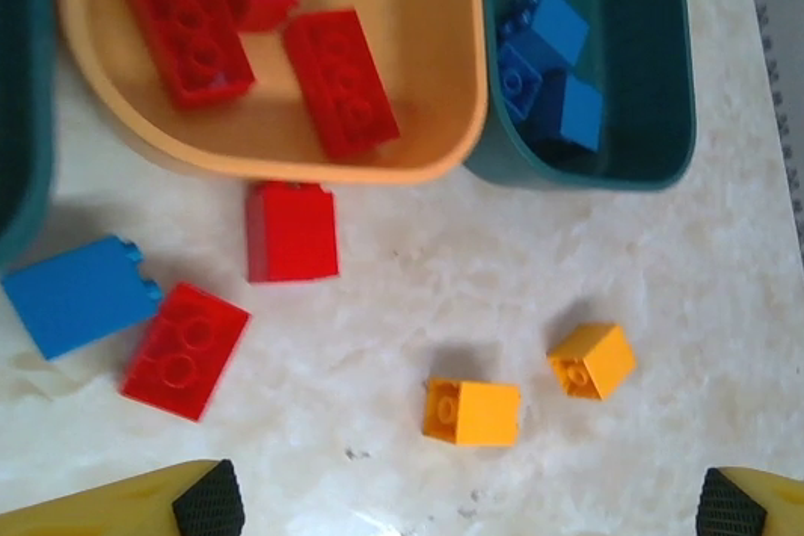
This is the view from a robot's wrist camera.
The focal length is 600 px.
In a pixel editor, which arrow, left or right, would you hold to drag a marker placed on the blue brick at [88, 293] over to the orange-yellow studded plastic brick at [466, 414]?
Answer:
Right.
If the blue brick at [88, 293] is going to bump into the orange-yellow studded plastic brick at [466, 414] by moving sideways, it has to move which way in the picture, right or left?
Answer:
Right.
